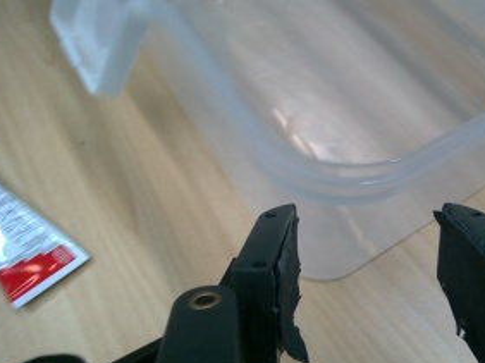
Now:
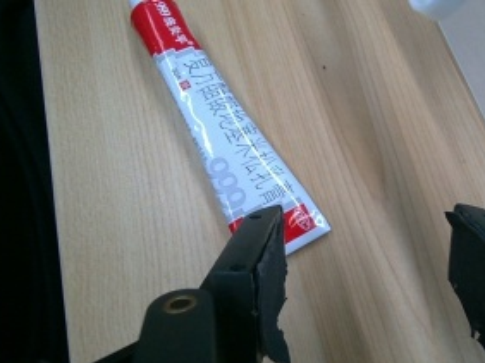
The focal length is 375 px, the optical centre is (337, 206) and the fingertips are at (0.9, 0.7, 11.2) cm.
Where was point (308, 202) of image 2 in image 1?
[69, 241]
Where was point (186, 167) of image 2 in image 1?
out of view
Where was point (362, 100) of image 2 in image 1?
[114, 160]
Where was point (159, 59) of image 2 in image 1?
out of view
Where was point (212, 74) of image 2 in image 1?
out of view
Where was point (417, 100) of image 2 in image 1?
[159, 151]
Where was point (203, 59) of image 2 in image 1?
out of view
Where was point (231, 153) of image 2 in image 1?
out of view
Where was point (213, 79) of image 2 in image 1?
out of view
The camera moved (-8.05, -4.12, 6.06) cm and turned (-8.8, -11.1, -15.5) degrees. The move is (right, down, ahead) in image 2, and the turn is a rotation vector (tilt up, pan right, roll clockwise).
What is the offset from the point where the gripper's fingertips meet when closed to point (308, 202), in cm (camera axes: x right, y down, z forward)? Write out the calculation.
Same point in image 1: (69, 241)
Lens distortion: small
With the camera's turn undone = (69, 241) rotated by (8.8, 11.1, 15.5) degrees = (171, 126)
Parallax in x = 171 - 308 = -137 px
Pixels from centre = 171 - 337 = -166 px
Depth = (focal length × move right - pixels from centre × move ahead) / parallax = (375 × (-8.05) - (-166) × 6.06) / (-137) = (-3018.75 - (-1005.96)) / (-137) = -2012.79 / (-137) = 14.7 cm
Right of the camera = (x - centre x) × depth / focal length = (308 - 337) × 14.7 / 375 = -1.1 cm
Down from the camera = (y - centre y) × depth / focal length = (202 - 206) × 14.7 / 375 = -0.2 cm
From the fingertips = (right, down, depth) - fingertips = (-1.1, -0.2, 14.7) - (0.9, 0.7, 11.2) = (-2.0, -0.9, 3.5) cm
Between the fingers? no
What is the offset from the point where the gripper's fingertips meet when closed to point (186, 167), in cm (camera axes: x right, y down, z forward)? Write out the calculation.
Same point in image 1: out of view, so can't triangulate
Depth ≈ 15.0 cm
Right of the camera = (x - centre x) × depth / focal length = (186 - 337) × 15.0 / 375 = -6.0 cm
Down from the camera = (y - centre y) × depth / focal length = (167 - 206) × 15.0 / 375 = -1.6 cm
From the fingertips = (right, down, depth) - fingertips = (-6.0, -1.6, 15.0) - (0.9, 0.7, 11.2) = (-6.9, -2.3, 3.8) cm
Between the fingers? no
